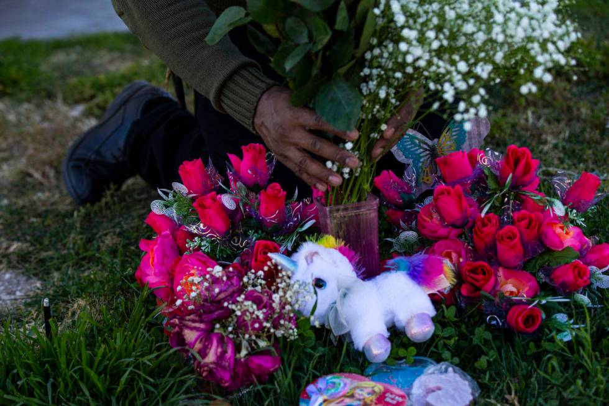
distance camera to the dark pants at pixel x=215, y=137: 154.6 cm
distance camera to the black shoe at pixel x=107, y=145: 180.3 cm
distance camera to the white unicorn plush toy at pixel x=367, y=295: 111.7 cm
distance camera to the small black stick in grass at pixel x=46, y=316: 118.0 cm
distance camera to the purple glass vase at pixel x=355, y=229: 117.0 cm
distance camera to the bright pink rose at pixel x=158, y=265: 122.2 cm
